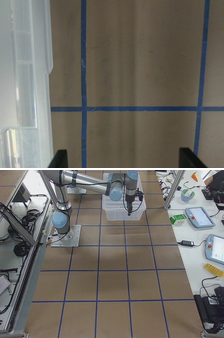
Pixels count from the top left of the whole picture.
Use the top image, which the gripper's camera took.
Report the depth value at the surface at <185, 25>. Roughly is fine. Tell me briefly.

Looks like 358mm.

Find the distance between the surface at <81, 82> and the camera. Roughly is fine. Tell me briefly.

It's roughly 354mm from the lens.

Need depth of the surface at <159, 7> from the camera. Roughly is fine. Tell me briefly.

350mm or so.

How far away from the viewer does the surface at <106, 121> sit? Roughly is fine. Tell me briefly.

Around 367mm.

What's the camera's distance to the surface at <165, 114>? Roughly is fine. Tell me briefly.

375mm, roughly.

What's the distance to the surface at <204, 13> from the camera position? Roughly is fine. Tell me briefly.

358mm from the camera.

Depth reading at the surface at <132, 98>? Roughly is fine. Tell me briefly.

I'd say 366mm.

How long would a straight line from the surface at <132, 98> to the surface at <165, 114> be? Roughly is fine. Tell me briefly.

Looks like 78mm.

